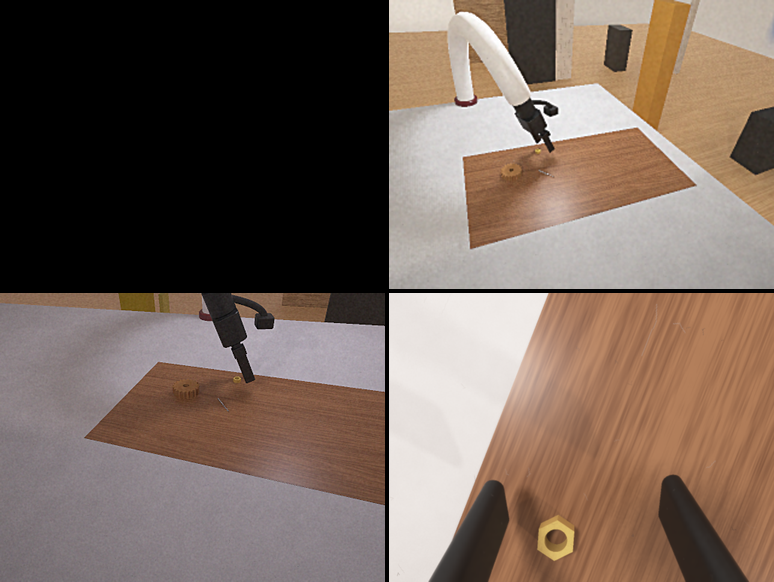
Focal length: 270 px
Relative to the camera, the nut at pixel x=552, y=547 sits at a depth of 12 cm.
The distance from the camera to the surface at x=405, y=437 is 13 cm.
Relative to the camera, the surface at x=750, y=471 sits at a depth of 13 cm.
